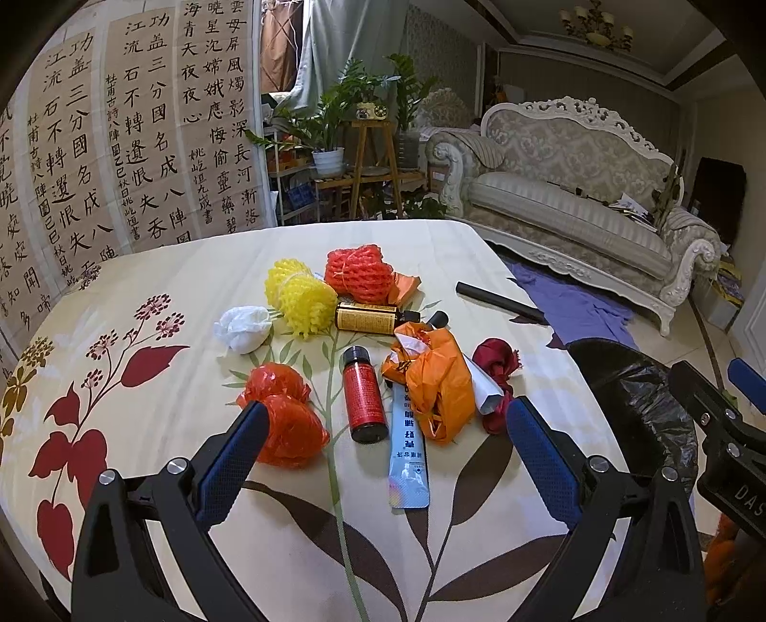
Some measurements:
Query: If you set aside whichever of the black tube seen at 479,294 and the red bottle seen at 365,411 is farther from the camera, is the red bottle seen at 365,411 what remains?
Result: yes
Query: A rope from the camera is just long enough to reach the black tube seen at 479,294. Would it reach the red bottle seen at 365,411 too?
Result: yes
